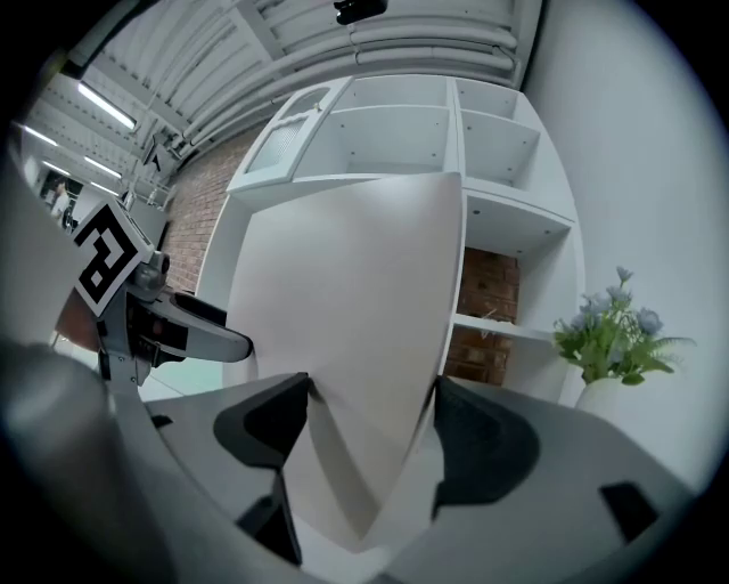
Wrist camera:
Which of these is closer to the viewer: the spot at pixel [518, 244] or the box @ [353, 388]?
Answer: box @ [353, 388]
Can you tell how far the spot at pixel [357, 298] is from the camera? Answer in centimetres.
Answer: 9.6
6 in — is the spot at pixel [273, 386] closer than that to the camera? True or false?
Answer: True
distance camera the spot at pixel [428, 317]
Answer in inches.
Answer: 3.0
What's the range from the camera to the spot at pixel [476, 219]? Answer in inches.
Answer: 13.2
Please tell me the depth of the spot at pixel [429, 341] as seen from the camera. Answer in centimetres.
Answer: 7.4
